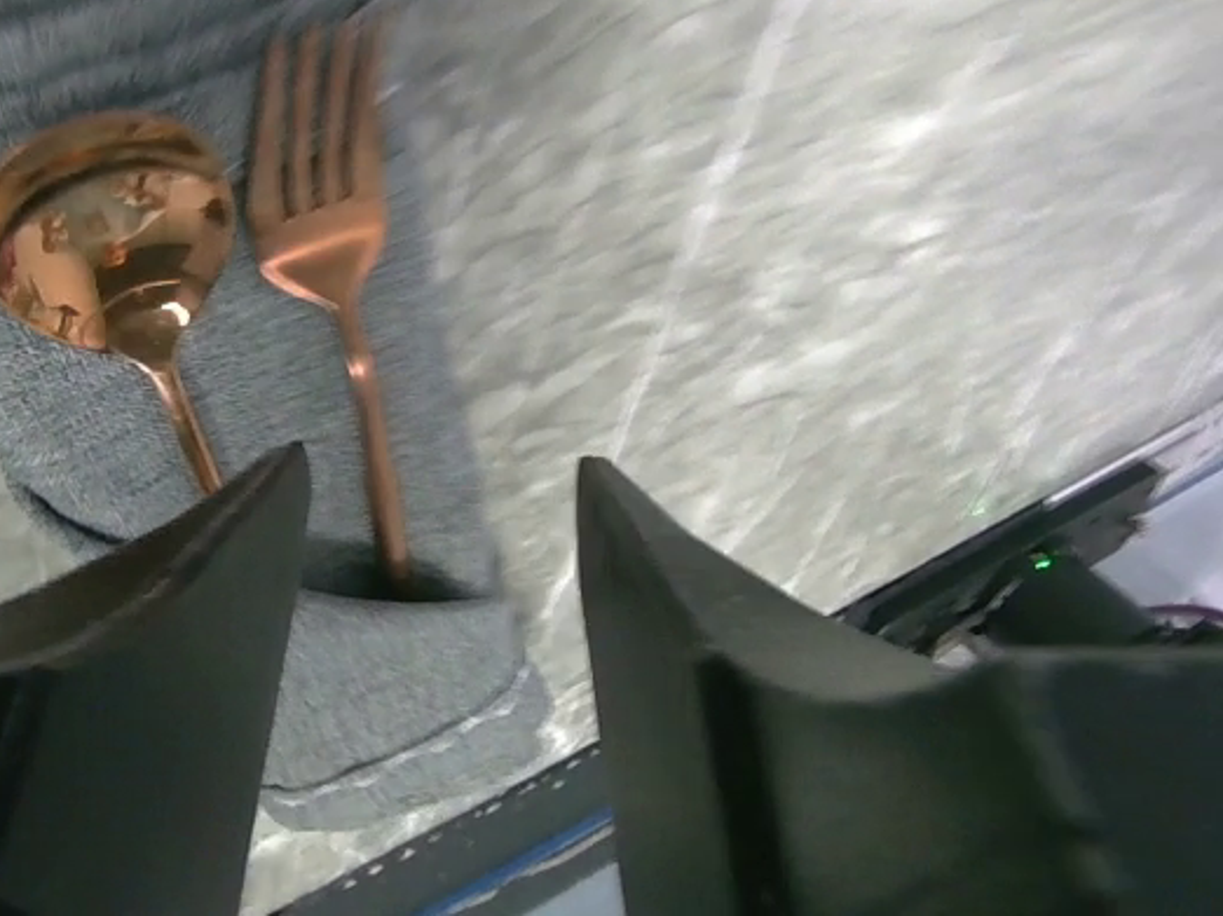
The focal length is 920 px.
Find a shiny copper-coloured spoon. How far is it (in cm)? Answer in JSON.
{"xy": [101, 223], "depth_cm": 13.5}
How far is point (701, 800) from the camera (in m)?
0.06
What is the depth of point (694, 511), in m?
0.32
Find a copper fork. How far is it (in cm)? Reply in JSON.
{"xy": [317, 202], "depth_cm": 16.5}
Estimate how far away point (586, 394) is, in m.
0.26
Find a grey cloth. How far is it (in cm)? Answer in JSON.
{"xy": [415, 703], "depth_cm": 25.2}
